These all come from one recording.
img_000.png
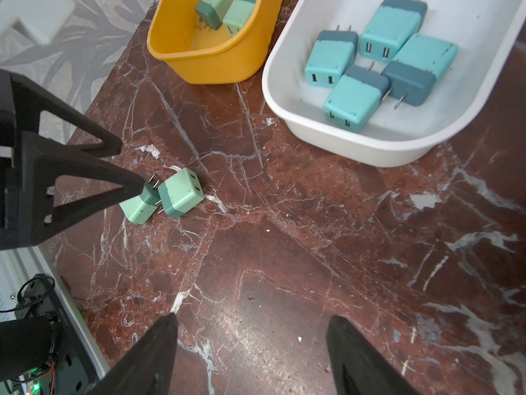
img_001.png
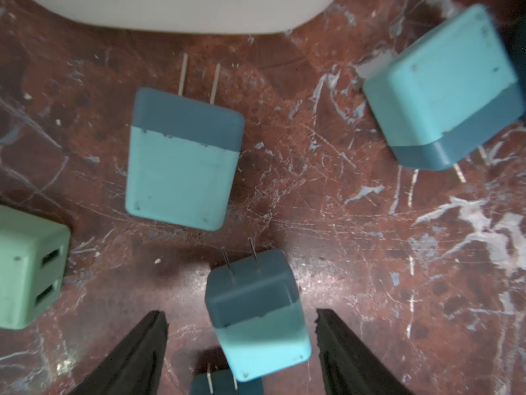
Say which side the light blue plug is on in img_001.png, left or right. left
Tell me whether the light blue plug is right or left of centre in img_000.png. right
